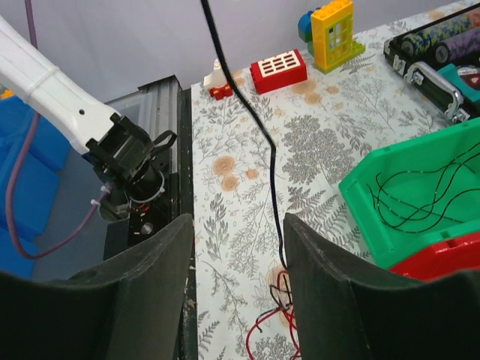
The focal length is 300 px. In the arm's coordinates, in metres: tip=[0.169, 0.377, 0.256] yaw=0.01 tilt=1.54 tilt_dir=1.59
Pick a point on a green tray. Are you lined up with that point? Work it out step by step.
Green tray: at (400, 191)
Spot straight below the gripper: (292, 325)
Offset right in the picture: about 0.158 m
Offset up in the picture: about 0.150 m
Picture right, in the arm's axes = (cos(yaw), sin(yaw)) = (cos(0.01), sin(0.01)) = (1.000, 0.010)
Picture up, in the arm's axes = (-sin(yaw), cos(yaw)) = (-0.010, 1.000)
Move = offset right * picture right + offset up * picture up = 0.158 * (1.000, 0.010) + 0.150 * (-0.010, 1.000) = (0.157, 0.152) m
New position = tip + move = (0.169, 0.377) + (0.157, 0.152) = (0.326, 0.529) m
Length of the move = sqrt(0.157^2 + 0.152^2) = 0.219 m
Lined up (within 0.02 m)? 0.219 >= 0.02, so no
